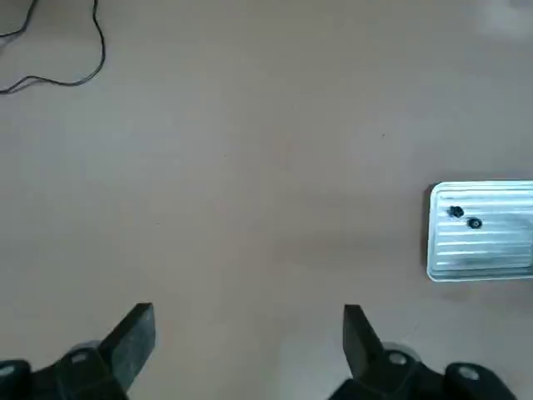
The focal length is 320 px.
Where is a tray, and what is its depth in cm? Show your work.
Position in the image: (480, 237)
Edges: (480, 182), (480, 279)
Span in pixels = 279 − 182 = 97 px
Real span ≈ 19.8 cm
Distance = focal length × real span ÷ span in pixels = 320 × 19.8 ÷ 97 = 65.3 cm
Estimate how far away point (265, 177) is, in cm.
60.4
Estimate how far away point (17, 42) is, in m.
0.550
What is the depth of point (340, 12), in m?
0.582
